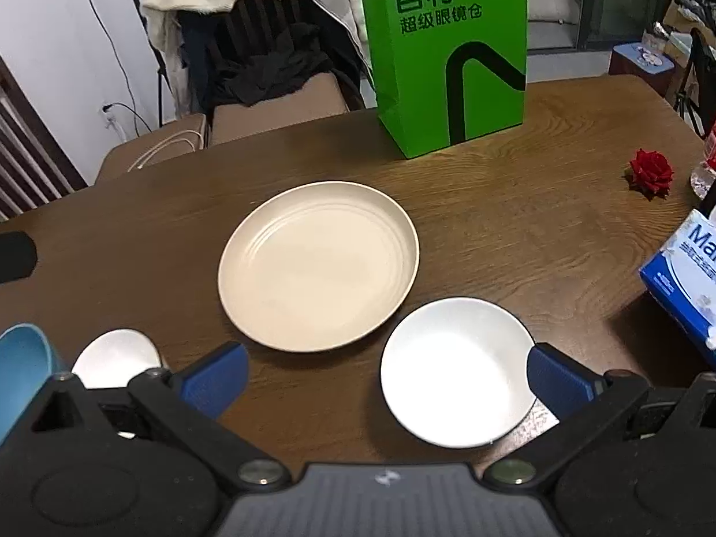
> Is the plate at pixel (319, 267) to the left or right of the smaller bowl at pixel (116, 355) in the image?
right
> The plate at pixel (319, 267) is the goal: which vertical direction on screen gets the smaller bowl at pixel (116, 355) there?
up
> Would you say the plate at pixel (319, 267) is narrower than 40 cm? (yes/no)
yes
